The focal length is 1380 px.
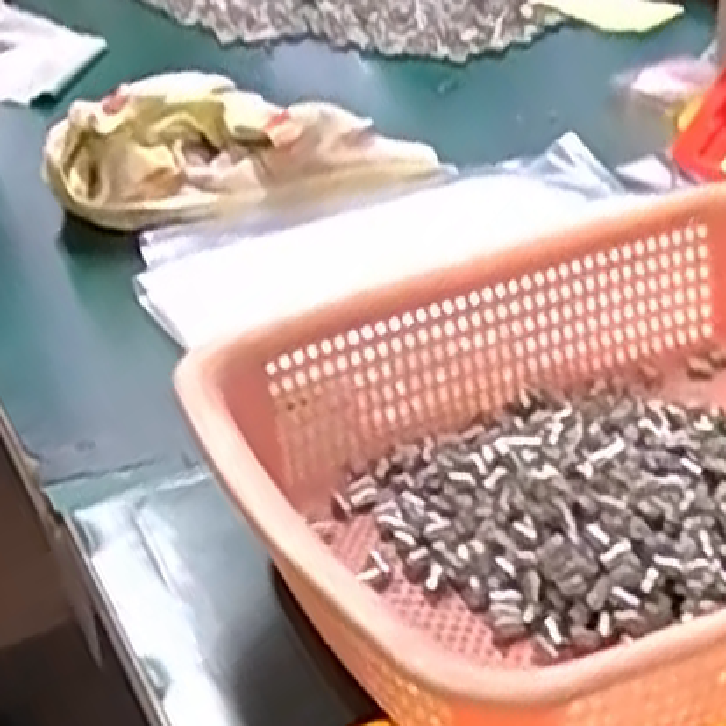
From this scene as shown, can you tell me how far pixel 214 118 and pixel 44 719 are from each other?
30.25 inches

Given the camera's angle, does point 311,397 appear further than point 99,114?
No

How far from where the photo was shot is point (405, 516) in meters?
0.499

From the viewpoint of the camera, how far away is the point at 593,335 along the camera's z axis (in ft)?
1.911

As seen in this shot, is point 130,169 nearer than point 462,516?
No

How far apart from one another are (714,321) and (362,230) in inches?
8.66

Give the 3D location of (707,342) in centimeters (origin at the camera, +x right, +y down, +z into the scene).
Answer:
(14.6, -0.9, 59.3)

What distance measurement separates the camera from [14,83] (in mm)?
1073

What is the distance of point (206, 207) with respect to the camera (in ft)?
2.442

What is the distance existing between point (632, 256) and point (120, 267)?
0.330 metres

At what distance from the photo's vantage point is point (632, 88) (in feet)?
2.492

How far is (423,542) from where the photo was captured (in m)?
0.484

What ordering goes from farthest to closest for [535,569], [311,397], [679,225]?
[679,225] > [311,397] > [535,569]

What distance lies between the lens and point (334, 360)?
523mm

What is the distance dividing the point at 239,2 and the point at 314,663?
73.9 cm

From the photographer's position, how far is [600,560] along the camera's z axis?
1.510 ft

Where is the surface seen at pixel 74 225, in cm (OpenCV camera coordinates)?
(-16.6, -7.9, 78.9)

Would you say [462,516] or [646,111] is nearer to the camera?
[462,516]

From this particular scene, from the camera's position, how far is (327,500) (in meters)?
0.526

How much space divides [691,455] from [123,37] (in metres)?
0.722

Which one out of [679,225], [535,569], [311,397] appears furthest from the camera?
[679,225]

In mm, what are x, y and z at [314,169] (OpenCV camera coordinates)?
(-27, -106, 759)

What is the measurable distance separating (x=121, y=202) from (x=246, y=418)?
0.937 ft
